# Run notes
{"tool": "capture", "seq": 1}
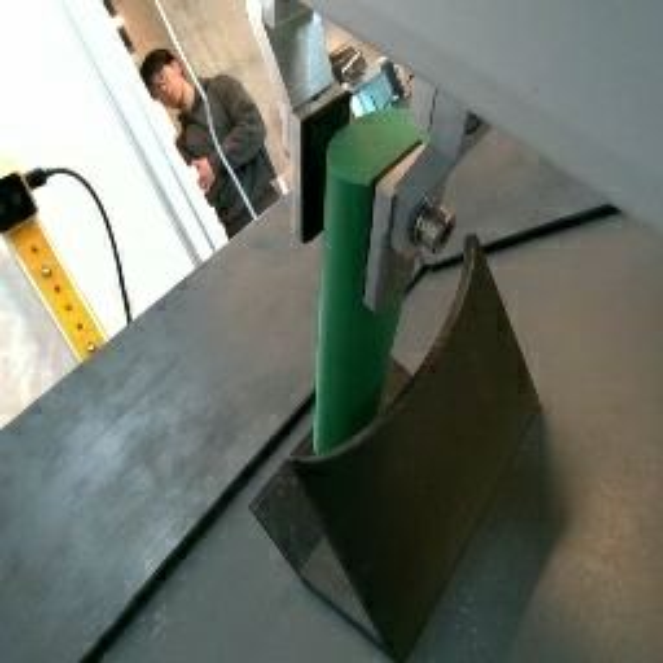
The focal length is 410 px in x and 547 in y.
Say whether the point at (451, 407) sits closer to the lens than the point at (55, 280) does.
yep
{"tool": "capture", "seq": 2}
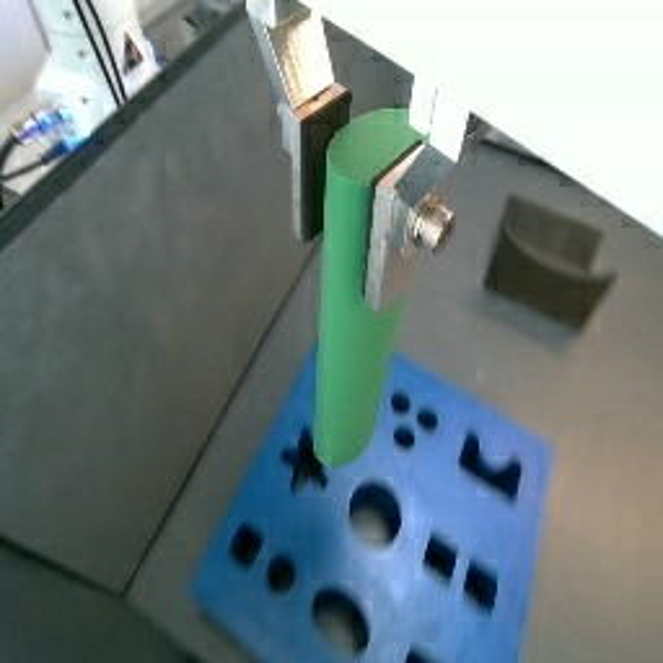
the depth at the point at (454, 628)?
The point at (454, 628) is at a depth of 29.4 cm.
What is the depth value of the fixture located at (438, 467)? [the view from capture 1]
The depth at the fixture located at (438, 467) is 16.6 cm.
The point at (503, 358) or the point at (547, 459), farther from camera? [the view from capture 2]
Depth comparison of the point at (503, 358) and the point at (547, 459): the farther is the point at (503, 358).
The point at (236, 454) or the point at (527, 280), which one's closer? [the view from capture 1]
Looking at the point at (527, 280) and the point at (236, 454), the camera sits closer to the point at (527, 280).
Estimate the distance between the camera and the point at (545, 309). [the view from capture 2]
As far as I can tell, the point at (545, 309) is 48.3 cm from the camera.
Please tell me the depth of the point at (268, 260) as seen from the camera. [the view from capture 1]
The point at (268, 260) lies at roughly 48.8 cm from the camera.
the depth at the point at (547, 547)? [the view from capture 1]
The depth at the point at (547, 547) is 14.8 cm.
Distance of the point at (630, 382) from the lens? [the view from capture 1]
The point at (630, 382) sits 17.9 cm from the camera.
